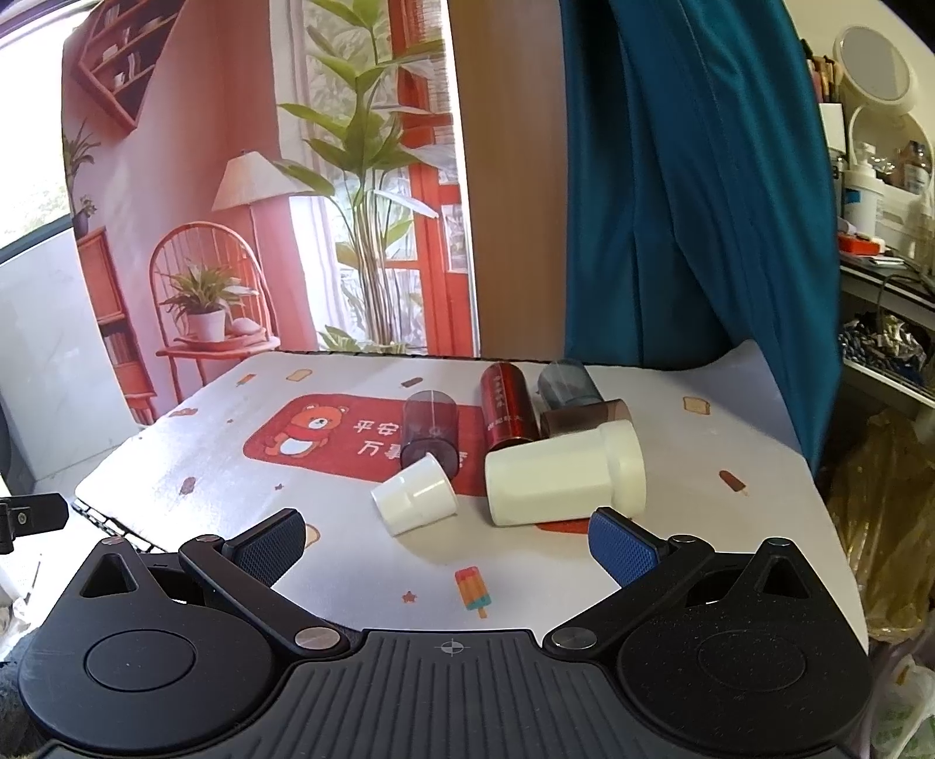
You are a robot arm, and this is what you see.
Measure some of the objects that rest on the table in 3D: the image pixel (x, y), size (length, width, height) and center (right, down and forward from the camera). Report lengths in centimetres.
1. white cup: [422, 494], [7.0, 3.4, 6.0], [-4.8, 11.7, 38.9] cm

